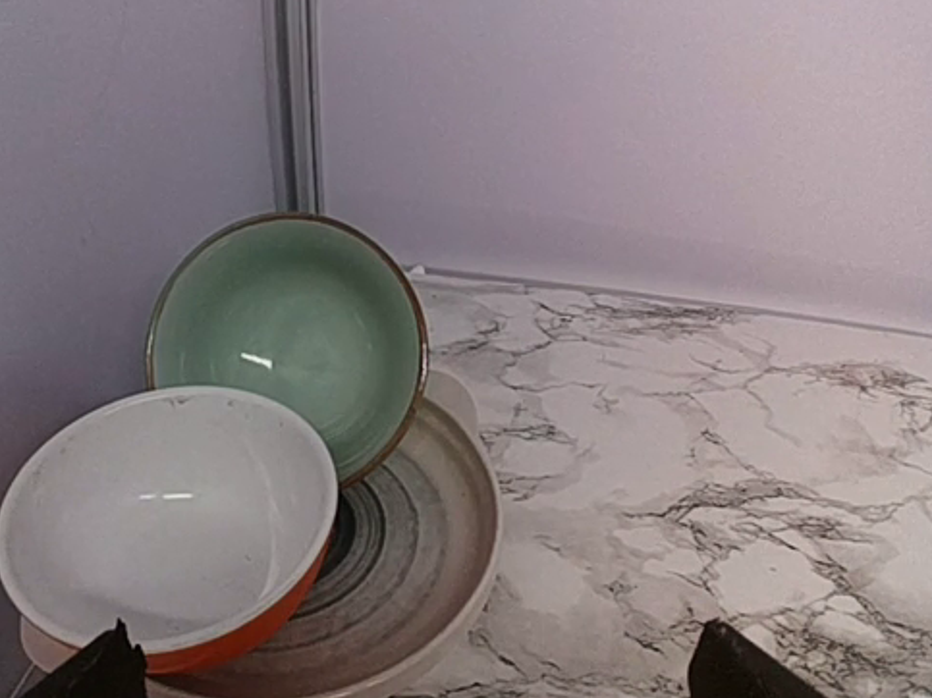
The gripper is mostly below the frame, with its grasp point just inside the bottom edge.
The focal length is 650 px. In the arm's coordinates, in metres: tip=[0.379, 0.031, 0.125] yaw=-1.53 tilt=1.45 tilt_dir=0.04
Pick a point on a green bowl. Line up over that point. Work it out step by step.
Green bowl: pixel (292, 311)
Going straight down, the gripper lands: below the image
Error right in the image ~ -0.054 m
Error up in the image ~ 0.200 m
Image right, in the arm's axes = (cos(yaw), sin(yaw)) = (cos(-1.53), sin(-1.53)) = (0.041, -0.999)
Image up, in the arm's axes = (-sin(yaw), cos(yaw)) = (0.999, 0.041)
Move = error right * image right + error up * image up = -0.054 * (0.041, -0.999) + 0.200 * (0.999, 0.041) = (0.198, 0.062) m
New position = tip + move = (0.379, 0.031) + (0.198, 0.062) = (0.577, 0.093) m
Distance to move = sqrt(0.198**2 + 0.062**2) = 0.207 m
Already lined up (within 0.02 m)? 0.207 >= 0.02, so no
